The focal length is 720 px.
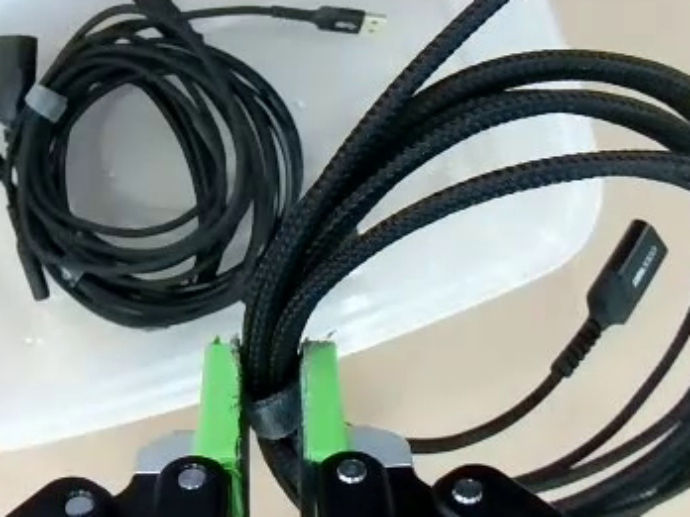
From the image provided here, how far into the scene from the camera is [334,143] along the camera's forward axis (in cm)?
38.5

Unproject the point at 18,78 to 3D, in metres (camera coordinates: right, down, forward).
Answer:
(-0.163, -0.090, 0.326)

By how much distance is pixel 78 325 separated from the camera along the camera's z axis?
38.9 cm

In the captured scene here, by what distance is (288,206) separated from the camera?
34.8cm

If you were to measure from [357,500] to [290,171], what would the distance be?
255 millimetres

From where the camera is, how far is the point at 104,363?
384 mm

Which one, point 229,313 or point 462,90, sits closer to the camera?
point 462,90

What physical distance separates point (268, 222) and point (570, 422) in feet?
0.767

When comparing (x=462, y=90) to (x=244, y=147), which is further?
(x=244, y=147)

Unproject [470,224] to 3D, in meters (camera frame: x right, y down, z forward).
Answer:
(0.064, -0.017, 0.361)

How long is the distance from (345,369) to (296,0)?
212 millimetres

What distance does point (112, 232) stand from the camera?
336 mm

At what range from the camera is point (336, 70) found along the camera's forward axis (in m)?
0.378

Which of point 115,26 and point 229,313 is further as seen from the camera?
point 229,313

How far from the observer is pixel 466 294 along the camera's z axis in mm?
298

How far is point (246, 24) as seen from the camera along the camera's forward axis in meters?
0.369

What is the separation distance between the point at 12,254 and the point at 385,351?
22.4cm

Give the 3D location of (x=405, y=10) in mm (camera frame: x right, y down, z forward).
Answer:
(34, -133, 370)

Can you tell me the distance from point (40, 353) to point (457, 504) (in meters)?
0.336

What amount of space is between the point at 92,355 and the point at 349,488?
31.4 centimetres

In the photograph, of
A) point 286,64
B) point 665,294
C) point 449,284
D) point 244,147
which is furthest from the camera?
point 665,294

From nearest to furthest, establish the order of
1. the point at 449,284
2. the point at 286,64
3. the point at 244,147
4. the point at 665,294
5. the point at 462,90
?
the point at 462,90, the point at 449,284, the point at 244,147, the point at 286,64, the point at 665,294

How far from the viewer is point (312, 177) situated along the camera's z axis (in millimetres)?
387
